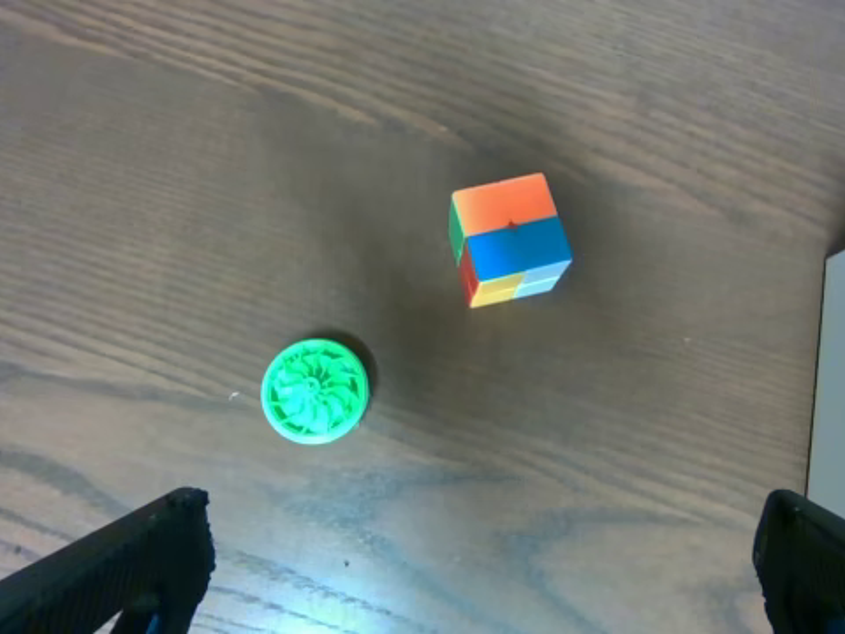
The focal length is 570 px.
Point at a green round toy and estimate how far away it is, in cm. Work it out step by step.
Location: (317, 384)
Endpoints: (261, 390), (368, 390)
Size in the image = 368 - 261 = 107 px
Physical size ≈ 5.1 cm
Distance from the camera = focal length * physical size / size in the image = 570 * 5.1 / 107 = 27.2 cm
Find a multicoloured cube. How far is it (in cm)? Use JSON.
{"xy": [513, 254], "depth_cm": 28.0}
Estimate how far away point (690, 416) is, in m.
0.321
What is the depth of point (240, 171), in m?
0.328
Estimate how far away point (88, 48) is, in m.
0.338
